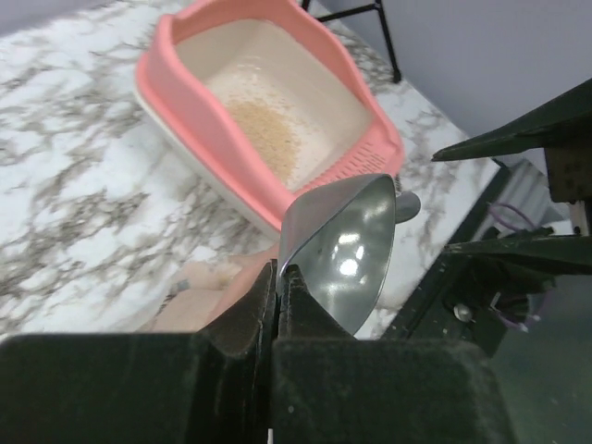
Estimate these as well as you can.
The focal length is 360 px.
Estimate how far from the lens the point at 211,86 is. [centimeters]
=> 59.9 cm
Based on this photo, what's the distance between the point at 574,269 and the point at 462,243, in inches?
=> 2.7 in
